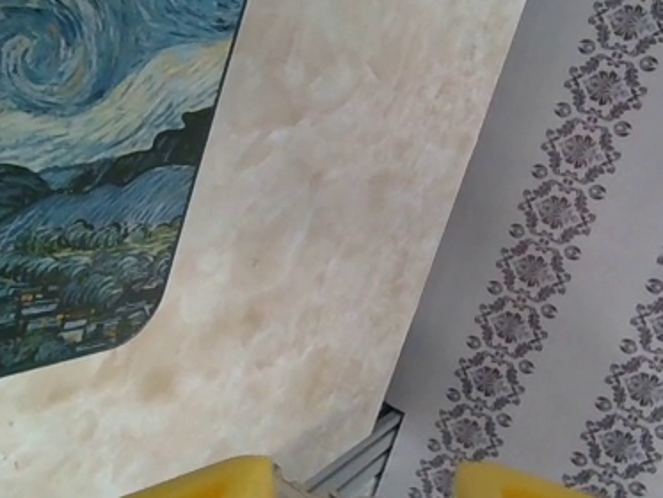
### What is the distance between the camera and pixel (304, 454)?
53.3 cm

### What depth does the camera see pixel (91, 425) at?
30.5 cm

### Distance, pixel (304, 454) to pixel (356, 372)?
7.5 cm

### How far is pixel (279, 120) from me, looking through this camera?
33.5 cm

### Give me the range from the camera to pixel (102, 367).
29.5 cm

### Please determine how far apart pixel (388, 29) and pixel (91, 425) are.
25.4 cm

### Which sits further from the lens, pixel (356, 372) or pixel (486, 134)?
pixel (486, 134)

